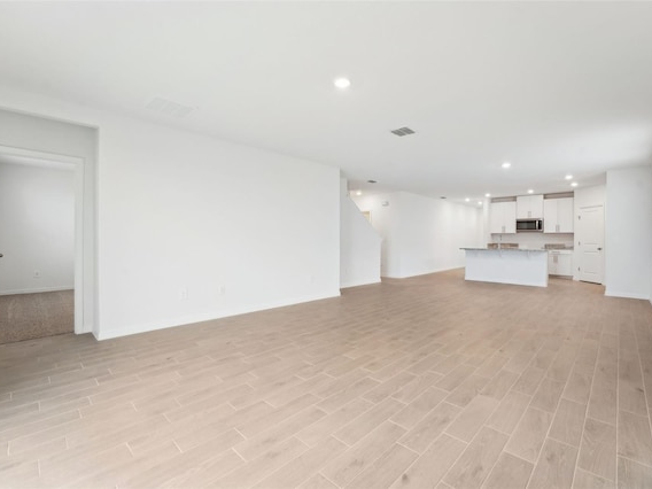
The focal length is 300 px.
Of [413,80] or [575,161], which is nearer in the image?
[413,80]

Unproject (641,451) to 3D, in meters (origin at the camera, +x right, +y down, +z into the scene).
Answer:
(1.79, 1.18, 1.65)

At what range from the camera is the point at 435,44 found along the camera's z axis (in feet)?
7.47

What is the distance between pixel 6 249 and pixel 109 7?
7.11m

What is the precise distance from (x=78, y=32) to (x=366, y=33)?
2.13 m

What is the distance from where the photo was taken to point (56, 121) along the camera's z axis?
3663 millimetres

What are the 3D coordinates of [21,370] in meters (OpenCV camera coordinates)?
(-2.82, 1.17, 2.90)

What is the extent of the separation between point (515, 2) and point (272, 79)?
1987mm

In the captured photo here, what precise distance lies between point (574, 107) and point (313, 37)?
3031 millimetres

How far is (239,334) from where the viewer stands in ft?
12.7

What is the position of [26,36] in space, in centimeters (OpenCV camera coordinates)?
(-224, -156, 235)

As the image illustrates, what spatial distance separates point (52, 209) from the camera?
7030 mm

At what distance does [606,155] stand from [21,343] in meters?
8.96

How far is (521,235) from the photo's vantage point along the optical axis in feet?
34.0

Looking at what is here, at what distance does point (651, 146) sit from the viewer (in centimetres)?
456

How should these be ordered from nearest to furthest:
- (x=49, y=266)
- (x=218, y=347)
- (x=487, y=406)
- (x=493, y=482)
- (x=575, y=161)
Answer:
(x=493, y=482) < (x=487, y=406) < (x=218, y=347) < (x=575, y=161) < (x=49, y=266)

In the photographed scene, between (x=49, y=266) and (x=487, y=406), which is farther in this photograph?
(x=49, y=266)

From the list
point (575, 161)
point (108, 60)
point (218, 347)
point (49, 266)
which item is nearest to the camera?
point (108, 60)

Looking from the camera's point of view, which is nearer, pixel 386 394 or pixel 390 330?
pixel 386 394

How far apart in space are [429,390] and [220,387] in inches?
66.6

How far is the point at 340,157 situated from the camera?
221 inches

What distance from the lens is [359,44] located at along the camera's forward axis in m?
2.31

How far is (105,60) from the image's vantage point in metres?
2.65
